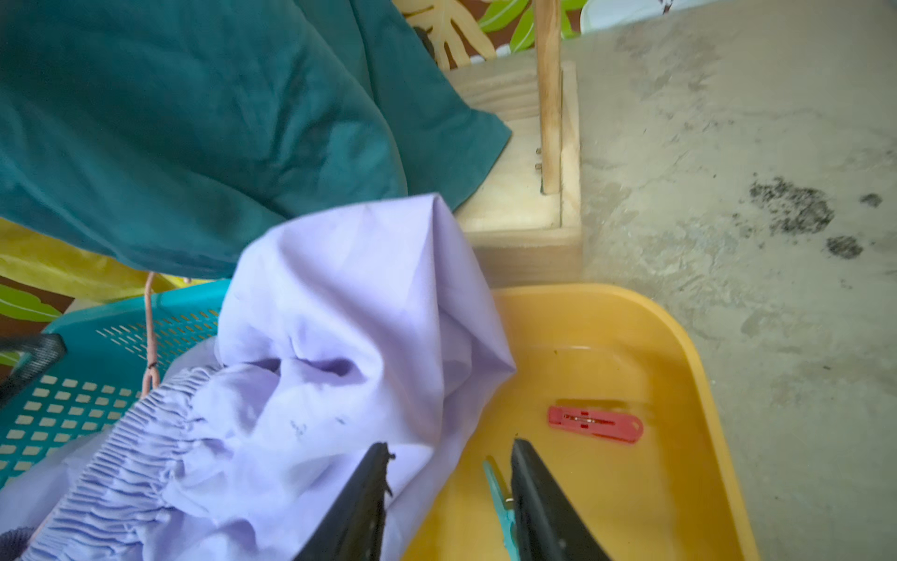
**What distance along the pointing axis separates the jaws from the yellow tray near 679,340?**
77 millimeters.

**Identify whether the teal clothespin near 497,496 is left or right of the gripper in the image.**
Right.

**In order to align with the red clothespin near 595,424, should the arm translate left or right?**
Right.

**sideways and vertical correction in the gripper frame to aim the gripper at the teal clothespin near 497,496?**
32 millimeters to the right, then 124 millimeters down.

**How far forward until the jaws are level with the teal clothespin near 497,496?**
64 millimeters.

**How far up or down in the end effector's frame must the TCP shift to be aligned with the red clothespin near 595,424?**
84 millimeters down.

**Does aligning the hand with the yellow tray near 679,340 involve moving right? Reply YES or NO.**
YES.

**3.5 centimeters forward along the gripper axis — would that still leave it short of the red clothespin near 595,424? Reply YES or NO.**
YES.

